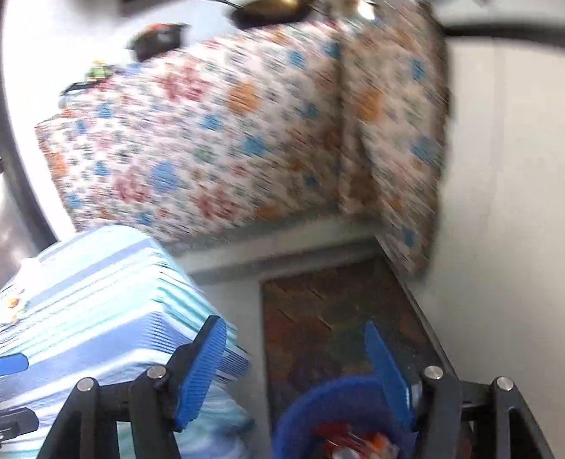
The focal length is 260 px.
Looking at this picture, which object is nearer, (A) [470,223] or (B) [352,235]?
(A) [470,223]

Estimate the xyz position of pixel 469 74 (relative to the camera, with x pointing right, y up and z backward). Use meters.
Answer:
(0.254, 0.223, -0.250)

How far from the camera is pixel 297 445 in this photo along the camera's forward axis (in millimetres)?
342

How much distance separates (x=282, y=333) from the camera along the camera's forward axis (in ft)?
2.257

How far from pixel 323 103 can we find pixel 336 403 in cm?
63.7

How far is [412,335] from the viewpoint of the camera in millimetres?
597

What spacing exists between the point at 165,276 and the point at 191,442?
23.0 centimetres

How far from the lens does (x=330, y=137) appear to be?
2.077 feet

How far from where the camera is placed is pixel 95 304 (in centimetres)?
28.0

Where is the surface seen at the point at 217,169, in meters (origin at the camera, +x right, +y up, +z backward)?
(-0.166, 0.155, -0.648)

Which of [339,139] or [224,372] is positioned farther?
[339,139]

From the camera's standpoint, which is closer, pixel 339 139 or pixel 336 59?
pixel 336 59

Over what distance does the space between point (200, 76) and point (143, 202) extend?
36.9cm

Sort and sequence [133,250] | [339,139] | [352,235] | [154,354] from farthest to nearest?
[352,235]
[339,139]
[133,250]
[154,354]

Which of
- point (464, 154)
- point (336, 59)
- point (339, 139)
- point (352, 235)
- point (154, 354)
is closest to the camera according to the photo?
point (154, 354)

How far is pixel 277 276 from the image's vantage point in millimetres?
876

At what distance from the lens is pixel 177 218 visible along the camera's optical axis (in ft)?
2.314

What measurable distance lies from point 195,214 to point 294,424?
573 mm

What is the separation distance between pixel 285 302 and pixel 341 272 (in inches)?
8.28

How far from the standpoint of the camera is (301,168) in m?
0.671

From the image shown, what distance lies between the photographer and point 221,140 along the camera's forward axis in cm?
61.0

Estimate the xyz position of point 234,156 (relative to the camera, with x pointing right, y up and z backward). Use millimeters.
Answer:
(-120, 183, -636)

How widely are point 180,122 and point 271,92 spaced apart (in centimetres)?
22.7
